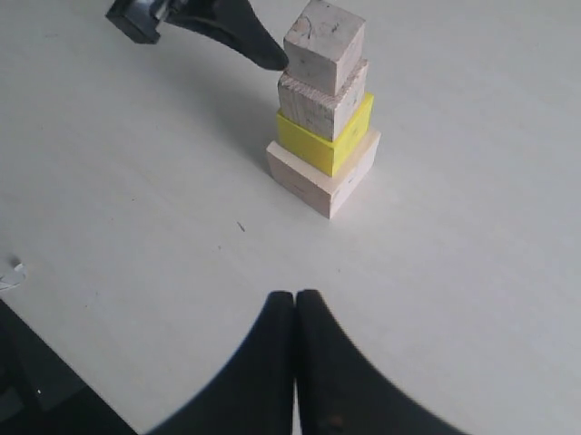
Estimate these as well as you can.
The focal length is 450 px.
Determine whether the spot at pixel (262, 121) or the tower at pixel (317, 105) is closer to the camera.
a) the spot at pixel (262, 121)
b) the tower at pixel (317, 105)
b
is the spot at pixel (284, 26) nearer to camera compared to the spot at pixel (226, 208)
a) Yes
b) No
b
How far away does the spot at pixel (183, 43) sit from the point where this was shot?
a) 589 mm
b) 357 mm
a
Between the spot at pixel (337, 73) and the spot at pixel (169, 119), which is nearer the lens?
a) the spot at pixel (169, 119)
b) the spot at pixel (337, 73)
b
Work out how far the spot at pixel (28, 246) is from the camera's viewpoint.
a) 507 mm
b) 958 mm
a
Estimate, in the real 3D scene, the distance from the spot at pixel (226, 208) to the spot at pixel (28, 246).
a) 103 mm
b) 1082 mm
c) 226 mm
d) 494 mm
c
